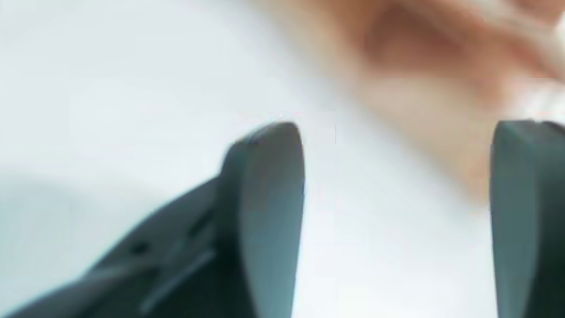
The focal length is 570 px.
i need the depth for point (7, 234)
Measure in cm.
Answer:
About 15.4 centimeters.
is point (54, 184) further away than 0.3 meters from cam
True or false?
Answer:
False.
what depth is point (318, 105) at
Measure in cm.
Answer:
About 18.9 centimeters.
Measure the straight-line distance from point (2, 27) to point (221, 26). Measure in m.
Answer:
About 0.055 meters.
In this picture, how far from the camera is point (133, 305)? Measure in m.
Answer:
About 0.074 meters.
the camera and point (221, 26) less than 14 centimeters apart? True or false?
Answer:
False.
